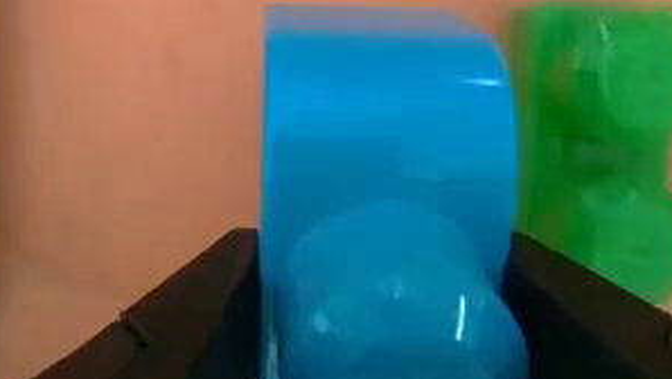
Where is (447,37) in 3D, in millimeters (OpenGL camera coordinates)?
(15, 20, -97)

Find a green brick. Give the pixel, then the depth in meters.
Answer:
(607, 150), 0.145 meters

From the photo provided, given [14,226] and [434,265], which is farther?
[14,226]

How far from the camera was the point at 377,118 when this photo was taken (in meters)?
0.087

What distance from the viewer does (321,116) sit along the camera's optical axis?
8.7 cm

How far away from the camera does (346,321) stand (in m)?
0.076

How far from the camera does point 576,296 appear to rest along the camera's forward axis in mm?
82

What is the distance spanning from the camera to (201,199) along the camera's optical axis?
0.175m

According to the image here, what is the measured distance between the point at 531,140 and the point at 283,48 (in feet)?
0.260

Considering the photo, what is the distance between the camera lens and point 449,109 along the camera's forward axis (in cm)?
8.9

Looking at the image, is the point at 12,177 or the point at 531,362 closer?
the point at 531,362

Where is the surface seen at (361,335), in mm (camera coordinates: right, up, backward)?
(2, -14, -75)

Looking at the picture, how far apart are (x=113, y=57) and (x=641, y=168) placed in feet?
0.384

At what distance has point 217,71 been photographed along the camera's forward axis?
6.71 inches

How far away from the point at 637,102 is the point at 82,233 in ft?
0.410

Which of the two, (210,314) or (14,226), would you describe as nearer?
(210,314)

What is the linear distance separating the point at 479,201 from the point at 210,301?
0.110ft

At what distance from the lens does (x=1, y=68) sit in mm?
165

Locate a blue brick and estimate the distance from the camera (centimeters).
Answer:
(386,271), 7.8 centimeters
